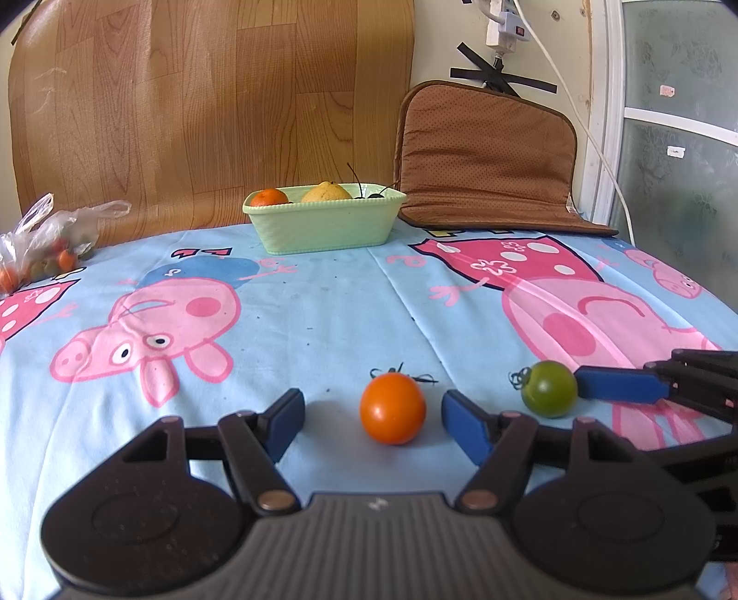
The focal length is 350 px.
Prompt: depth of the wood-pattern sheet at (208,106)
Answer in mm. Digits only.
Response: 393

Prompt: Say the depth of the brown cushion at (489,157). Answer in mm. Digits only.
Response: 521

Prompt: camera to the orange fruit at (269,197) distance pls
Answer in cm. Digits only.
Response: 31.0

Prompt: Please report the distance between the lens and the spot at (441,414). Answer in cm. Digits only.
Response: 14.6

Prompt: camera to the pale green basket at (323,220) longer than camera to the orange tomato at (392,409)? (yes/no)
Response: Yes.

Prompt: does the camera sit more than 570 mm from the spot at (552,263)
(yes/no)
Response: No.

